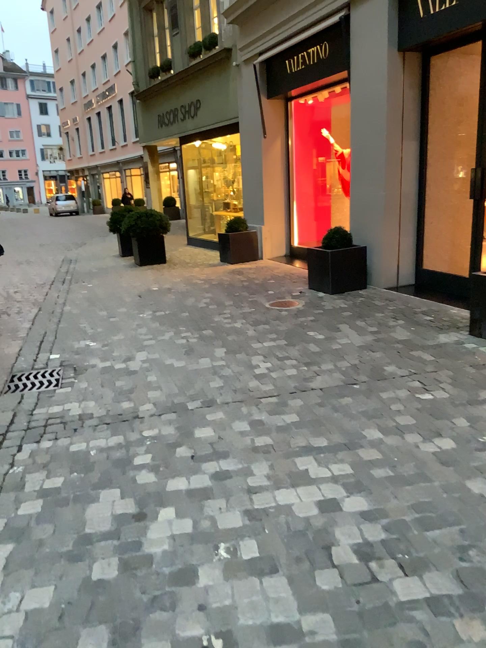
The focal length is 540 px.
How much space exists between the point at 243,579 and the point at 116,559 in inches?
18.7

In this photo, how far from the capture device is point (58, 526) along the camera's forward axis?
2145 mm

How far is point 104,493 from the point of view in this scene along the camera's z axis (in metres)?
2.37

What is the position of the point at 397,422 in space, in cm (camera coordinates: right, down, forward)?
(83, 57, 287)

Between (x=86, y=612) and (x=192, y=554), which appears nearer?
(x=86, y=612)

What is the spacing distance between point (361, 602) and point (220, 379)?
6.94 ft

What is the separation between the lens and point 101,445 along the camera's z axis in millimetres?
2834

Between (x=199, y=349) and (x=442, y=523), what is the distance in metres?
2.63

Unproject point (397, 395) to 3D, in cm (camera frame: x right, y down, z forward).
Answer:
(94, 47, 324)

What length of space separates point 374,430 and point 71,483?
1.52 m

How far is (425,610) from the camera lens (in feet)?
5.31

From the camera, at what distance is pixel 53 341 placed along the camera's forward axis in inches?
192

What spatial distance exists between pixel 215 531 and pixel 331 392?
1.50 meters

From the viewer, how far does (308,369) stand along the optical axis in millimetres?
3762

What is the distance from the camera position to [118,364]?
13.5ft

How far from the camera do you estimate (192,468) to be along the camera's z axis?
2.53m

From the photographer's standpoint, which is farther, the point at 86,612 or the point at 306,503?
the point at 306,503

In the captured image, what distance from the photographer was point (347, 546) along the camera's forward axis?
6.29 feet

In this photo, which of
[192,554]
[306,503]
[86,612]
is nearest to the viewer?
[86,612]

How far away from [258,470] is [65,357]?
2498 millimetres

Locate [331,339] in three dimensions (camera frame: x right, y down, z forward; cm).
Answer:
(73, 18, 440)

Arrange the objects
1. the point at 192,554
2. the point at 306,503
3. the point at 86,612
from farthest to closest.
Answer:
the point at 306,503 > the point at 192,554 > the point at 86,612

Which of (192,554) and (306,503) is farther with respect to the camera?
(306,503)
